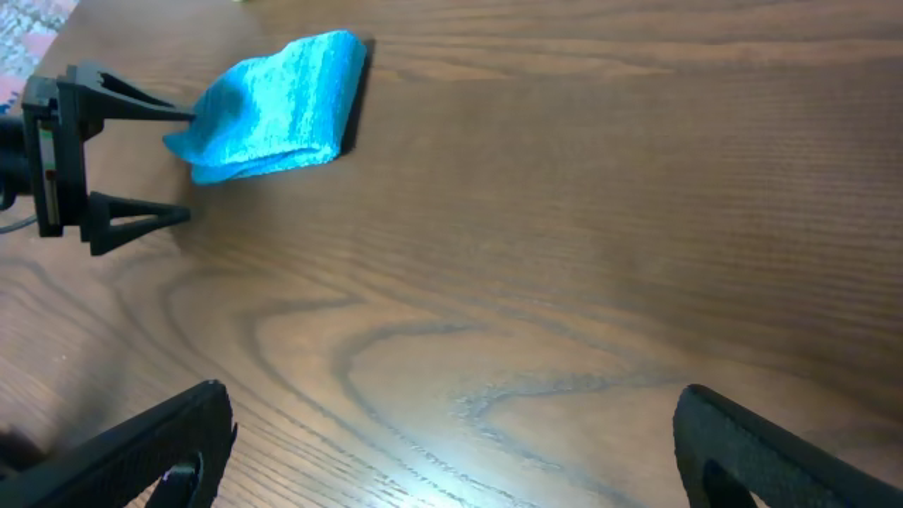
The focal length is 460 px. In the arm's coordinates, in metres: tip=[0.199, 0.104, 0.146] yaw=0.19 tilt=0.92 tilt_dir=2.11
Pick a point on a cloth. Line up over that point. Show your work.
Cloth: pixel (274, 107)
Where the gripper would land: (577, 439)
Error right in the image ~ -0.204 m
Error up in the image ~ 0.246 m
Image right, in the arm's axes = (cos(yaw), sin(yaw)) = (cos(0.19), sin(0.19)) = (0.982, 0.189)
Image up, in the arm's axes = (-sin(yaw), cos(yaw)) = (-0.189, 0.982)
Move = error right * image right + error up * image up = -0.204 * (0.982, 0.189) + 0.246 * (-0.189, 0.982) = (-0.247, 0.203) m
New position = tip + move = (0.199, 0.104) + (-0.247, 0.203) = (-0.048, 0.307) m
Length of the move = sqrt((-0.247)**2 + 0.203**2) = 0.320 m
Already lined up (within 0.02 m)? 0.320 >= 0.02, so no
